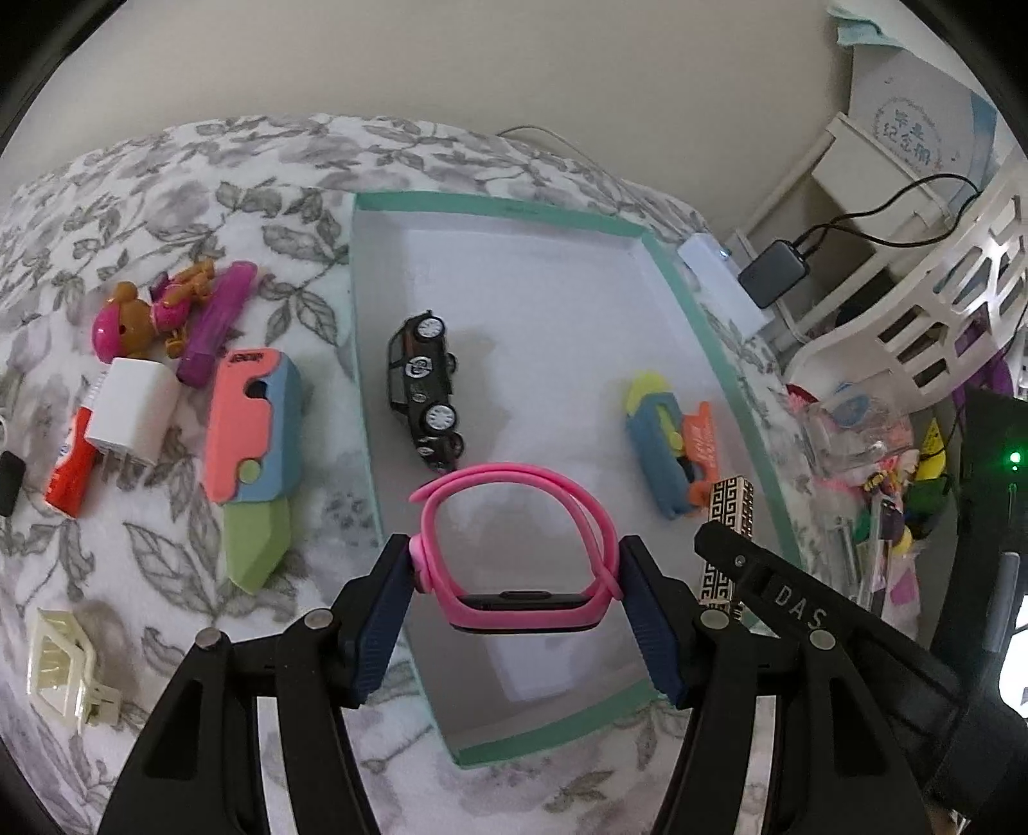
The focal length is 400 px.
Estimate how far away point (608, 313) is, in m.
0.255
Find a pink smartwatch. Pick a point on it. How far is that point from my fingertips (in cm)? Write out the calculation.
Where the fingertips would meet: at (511, 544), depth ≈ 13.1 cm
Pink smartwatch: at (508, 610), depth ≈ 10.3 cm
Ahead = object depth - fingertip depth = 10.3 - 13.1 = -2.8 cm
Right of the fingertips ≈ -0.1 cm
Down from the fingertips ≈ 1.2 cm
Total distance = √(ahead² + right² + down²) = √((-2.8)² + (-0.1)² + 1.2²) = 3.0 cm
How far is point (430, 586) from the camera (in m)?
0.107
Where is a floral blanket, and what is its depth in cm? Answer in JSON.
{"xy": [262, 189], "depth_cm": 20.5}
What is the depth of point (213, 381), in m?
0.153
